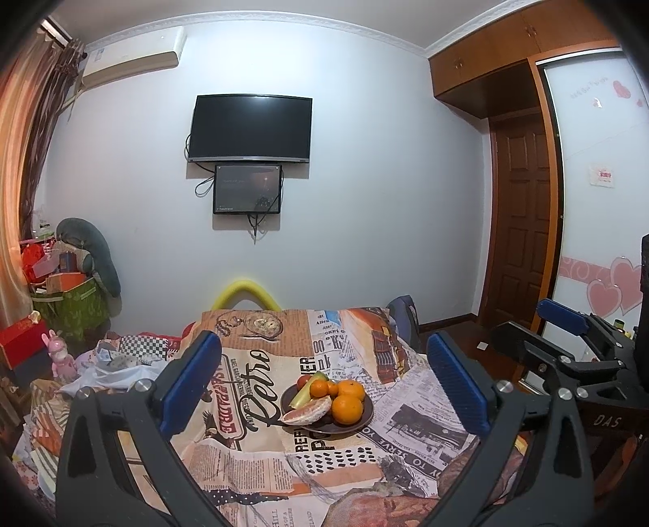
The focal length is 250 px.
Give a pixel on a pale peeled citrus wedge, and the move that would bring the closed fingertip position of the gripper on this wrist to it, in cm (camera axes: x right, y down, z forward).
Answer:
(307,412), offset (-3.3, 24.1, 26.5)

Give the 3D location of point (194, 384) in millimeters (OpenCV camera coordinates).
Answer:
(-52, 50, 81)

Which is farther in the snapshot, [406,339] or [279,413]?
[406,339]

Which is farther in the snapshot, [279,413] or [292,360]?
[292,360]

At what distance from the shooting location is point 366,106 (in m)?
1.50

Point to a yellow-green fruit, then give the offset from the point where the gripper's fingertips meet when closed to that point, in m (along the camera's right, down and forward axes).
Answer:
(306, 389), offset (-0.039, 0.228, 0.330)

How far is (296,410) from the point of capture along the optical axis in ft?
1.34

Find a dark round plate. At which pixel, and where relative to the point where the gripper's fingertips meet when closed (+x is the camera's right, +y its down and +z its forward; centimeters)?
[365, 418], offset (8.0, 28.1, 29.6)

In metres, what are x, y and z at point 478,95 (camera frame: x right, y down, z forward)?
(1.210, -1.315, 1.373)

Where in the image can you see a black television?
(250, 129)

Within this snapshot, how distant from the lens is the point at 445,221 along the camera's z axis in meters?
1.86

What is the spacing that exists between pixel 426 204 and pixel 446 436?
1705 mm

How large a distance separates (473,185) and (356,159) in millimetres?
1195

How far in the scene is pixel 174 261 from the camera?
4.384 ft

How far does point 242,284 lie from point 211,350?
143.4cm

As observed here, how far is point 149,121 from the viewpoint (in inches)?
43.50

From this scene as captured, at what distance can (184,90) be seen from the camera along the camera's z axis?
44.52 inches

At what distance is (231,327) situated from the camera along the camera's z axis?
2.318ft

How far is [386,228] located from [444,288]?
0.82 metres

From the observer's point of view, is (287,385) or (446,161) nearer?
(287,385)

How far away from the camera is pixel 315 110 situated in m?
1.42

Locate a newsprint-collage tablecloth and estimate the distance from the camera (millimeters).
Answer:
(243, 458), 311 millimeters
